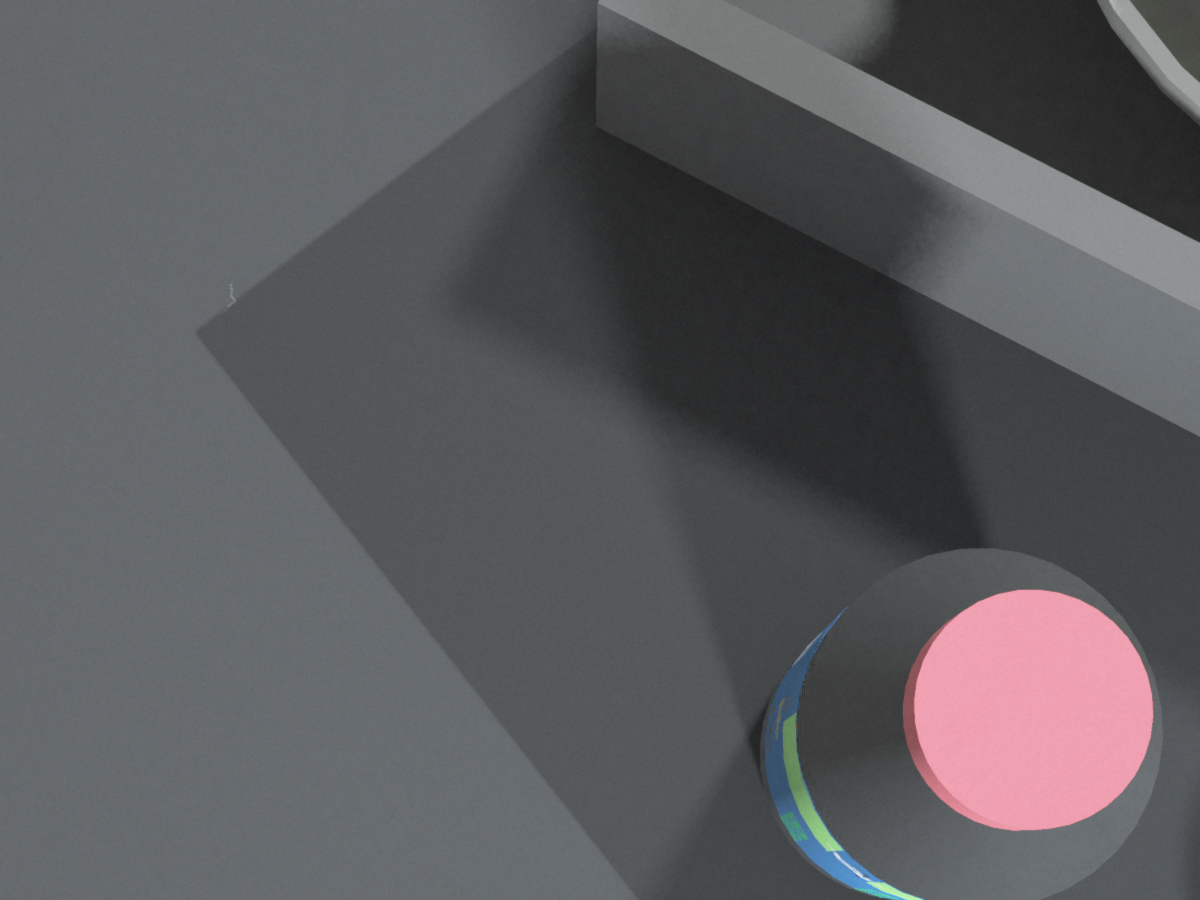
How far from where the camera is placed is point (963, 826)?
37.7cm

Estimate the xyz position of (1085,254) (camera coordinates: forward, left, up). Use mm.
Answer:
(442, -75, 30)

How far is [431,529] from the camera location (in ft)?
1.67

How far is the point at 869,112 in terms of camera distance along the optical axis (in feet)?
1.46

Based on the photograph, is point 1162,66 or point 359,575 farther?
point 359,575

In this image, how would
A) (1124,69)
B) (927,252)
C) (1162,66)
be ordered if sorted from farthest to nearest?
(1124,69), (927,252), (1162,66)

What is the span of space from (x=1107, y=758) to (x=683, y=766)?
156 millimetres

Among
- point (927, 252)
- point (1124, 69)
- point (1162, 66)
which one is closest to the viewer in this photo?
point (1162, 66)

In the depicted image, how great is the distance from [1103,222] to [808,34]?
9.7 centimetres

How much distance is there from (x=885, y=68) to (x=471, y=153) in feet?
0.25

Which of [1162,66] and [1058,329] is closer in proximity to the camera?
[1162,66]

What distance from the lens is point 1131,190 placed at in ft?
1.69

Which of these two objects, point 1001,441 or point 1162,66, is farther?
point 1001,441

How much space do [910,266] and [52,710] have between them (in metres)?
0.17

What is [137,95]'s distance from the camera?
1.710ft

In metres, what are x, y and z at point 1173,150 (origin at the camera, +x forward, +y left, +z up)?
(0.517, -0.104, 0.054)

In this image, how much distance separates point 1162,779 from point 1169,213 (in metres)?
0.10

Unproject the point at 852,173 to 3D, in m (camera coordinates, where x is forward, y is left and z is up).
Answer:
(0.465, -0.041, 0.045)

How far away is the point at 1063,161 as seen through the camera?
0.52 m

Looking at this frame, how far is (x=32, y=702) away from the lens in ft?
1.66

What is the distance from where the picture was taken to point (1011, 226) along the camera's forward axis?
17.63 inches

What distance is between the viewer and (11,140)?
52.0 cm

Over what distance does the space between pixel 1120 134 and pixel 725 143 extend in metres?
0.08
